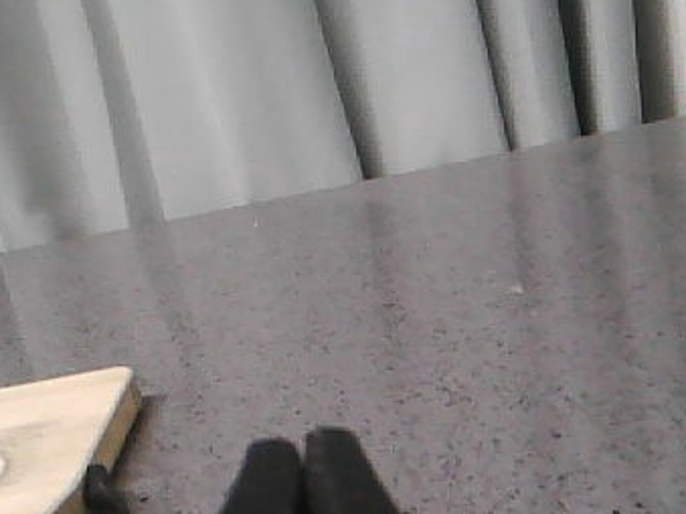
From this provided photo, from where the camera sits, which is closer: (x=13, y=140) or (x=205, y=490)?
(x=205, y=490)

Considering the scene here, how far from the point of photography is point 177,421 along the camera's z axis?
0.419 metres

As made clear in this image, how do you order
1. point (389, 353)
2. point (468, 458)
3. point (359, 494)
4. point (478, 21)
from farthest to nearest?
point (478, 21), point (389, 353), point (468, 458), point (359, 494)

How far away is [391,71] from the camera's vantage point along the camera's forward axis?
0.740 m

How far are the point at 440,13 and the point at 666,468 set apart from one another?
1.533ft

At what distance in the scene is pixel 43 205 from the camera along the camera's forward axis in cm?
76.8

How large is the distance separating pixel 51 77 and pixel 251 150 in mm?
166

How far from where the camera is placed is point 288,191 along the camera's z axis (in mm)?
757

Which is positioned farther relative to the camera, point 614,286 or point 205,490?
point 614,286

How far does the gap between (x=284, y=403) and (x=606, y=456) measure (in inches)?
5.47

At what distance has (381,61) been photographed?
29.07 inches

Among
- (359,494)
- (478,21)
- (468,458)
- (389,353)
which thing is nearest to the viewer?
(359,494)

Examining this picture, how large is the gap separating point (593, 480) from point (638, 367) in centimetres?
7.9

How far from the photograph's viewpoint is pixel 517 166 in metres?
0.694

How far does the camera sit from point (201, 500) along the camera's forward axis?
35.3cm

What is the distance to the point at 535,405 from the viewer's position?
370 mm

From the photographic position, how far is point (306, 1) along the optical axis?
721 mm

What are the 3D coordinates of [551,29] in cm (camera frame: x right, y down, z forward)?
(15.2, -16.6, 72.8)

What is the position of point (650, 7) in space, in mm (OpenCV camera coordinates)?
(223, -182, 729)

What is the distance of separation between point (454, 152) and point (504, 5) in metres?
0.113

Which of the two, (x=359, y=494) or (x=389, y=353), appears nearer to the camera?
(x=359, y=494)

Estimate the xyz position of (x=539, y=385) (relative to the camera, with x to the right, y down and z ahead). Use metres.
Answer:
(0.075, 0.049, 0.385)

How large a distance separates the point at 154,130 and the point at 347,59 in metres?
0.160
